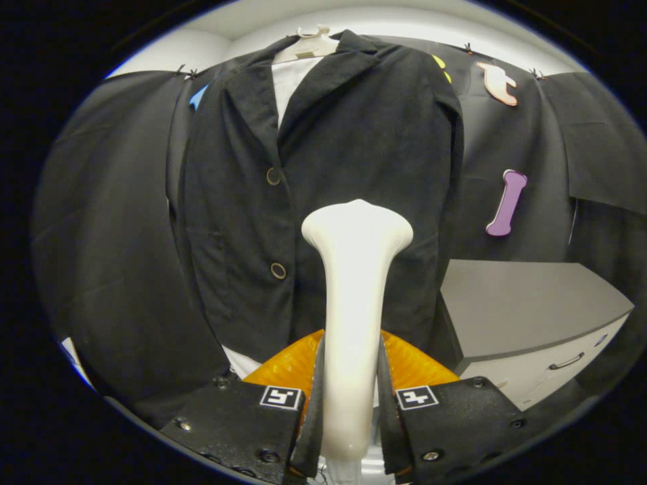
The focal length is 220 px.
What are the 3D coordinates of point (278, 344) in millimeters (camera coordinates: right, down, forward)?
(-69, 164, 272)

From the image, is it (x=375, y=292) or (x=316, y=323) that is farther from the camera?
(x=316, y=323)

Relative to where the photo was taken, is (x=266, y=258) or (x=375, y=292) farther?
(x=266, y=258)

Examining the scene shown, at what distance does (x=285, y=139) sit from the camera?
0.728 feet

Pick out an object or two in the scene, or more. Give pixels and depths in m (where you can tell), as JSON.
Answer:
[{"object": "white garment steamer", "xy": [355, 297], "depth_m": 0.118}, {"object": "white shirt", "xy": [289, 83]}, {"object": "black jacket", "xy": [335, 175], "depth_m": 0.225}, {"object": "single drawer handle", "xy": [569, 362]}, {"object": "pale hanger", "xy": [311, 44]}]

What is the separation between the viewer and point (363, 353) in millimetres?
98

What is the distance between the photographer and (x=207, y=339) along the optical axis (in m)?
1.001

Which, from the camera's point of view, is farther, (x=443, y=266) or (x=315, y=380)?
(x=443, y=266)

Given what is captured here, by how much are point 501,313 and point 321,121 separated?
1.236 feet

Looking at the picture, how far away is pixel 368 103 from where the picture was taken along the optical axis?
0.661 ft

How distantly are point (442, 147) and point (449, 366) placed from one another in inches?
11.64

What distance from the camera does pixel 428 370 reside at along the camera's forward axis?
0.247 feet

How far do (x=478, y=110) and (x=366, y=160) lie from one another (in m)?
0.706

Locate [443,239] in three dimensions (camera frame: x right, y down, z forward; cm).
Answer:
(14.1, -0.5, 22.8)

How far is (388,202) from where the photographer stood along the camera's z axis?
218 mm

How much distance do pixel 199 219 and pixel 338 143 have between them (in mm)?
221

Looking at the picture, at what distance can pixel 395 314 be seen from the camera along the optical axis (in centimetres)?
24.3

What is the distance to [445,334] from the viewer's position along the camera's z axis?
0.735 ft
